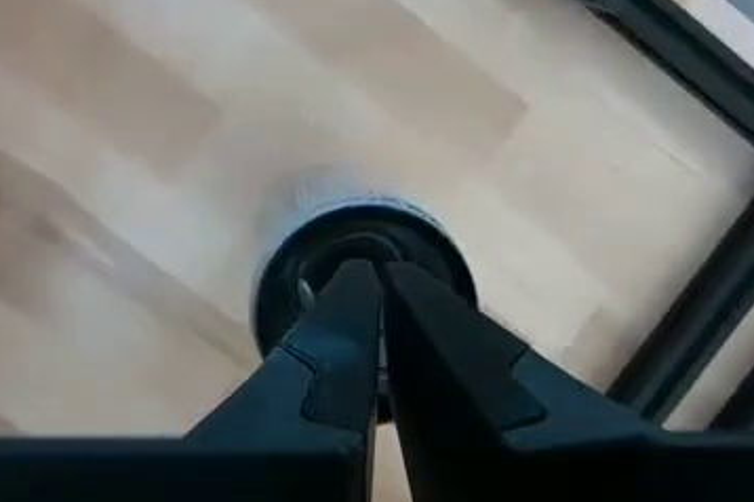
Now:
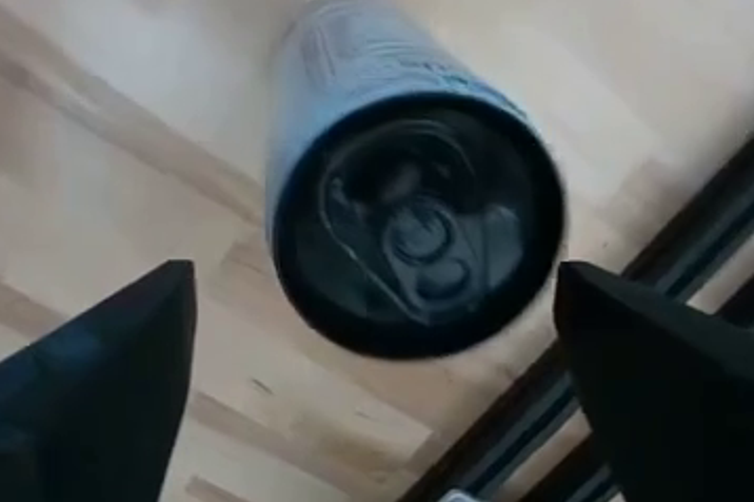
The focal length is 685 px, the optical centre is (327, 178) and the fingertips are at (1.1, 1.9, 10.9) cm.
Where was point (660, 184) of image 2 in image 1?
[615, 329]
